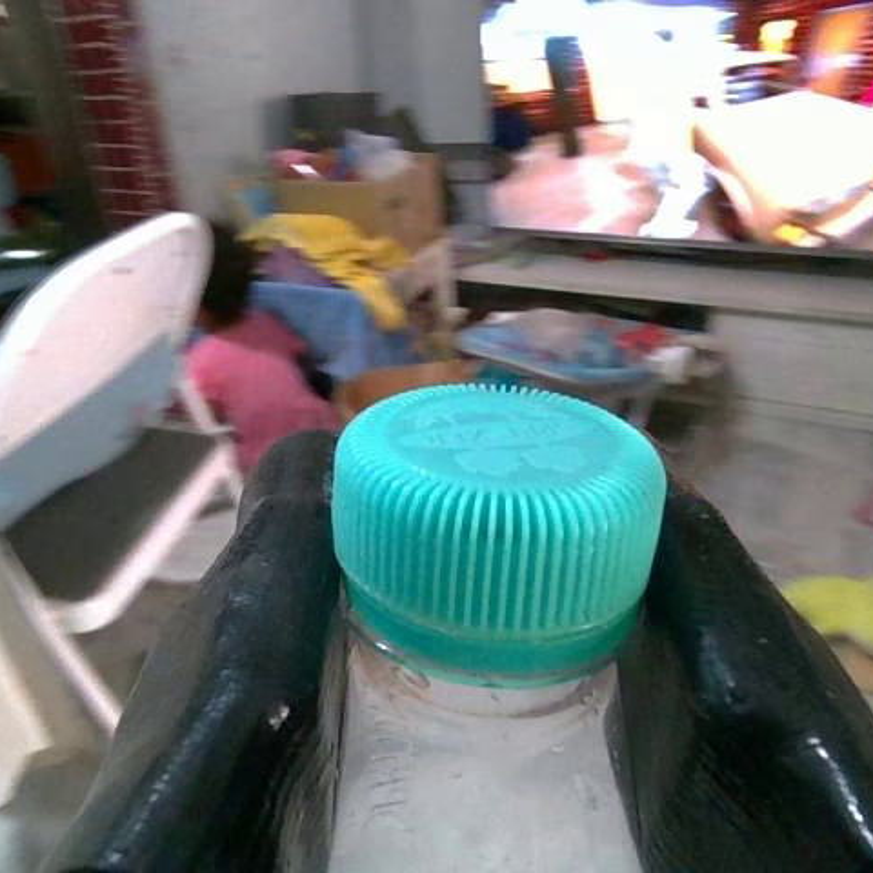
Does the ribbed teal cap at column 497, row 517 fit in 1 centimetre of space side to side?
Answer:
No
